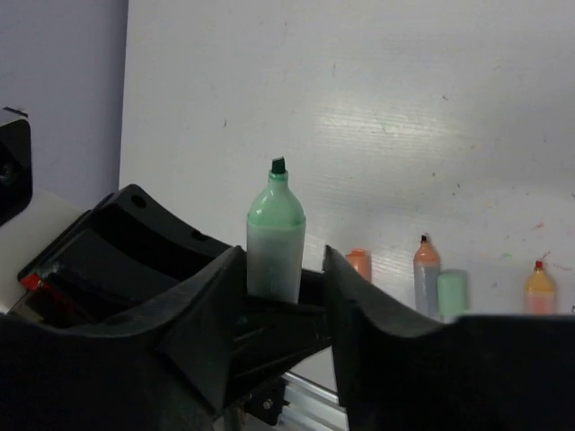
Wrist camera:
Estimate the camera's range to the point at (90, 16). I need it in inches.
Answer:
Around 20.8 inches.
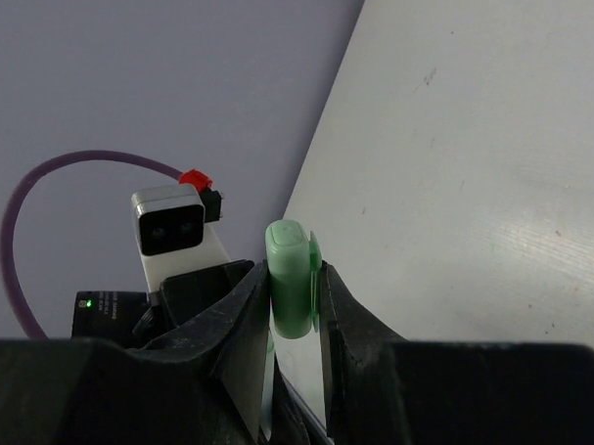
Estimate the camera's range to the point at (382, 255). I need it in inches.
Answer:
Around 21.3 inches.
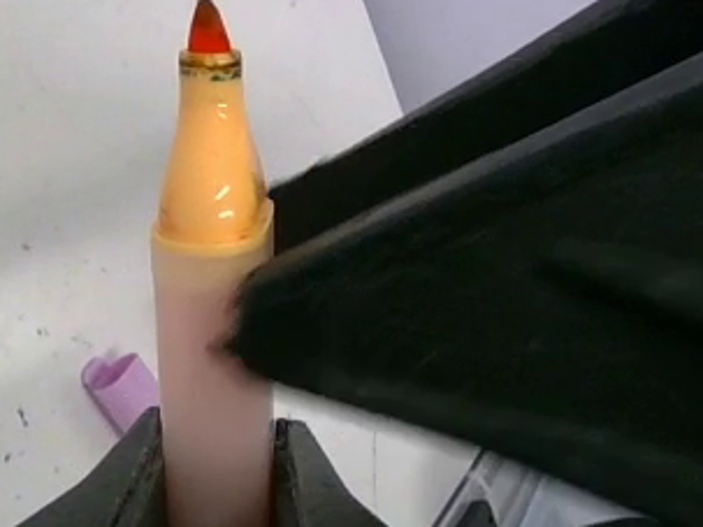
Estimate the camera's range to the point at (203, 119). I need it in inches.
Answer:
Around 4.1 inches.
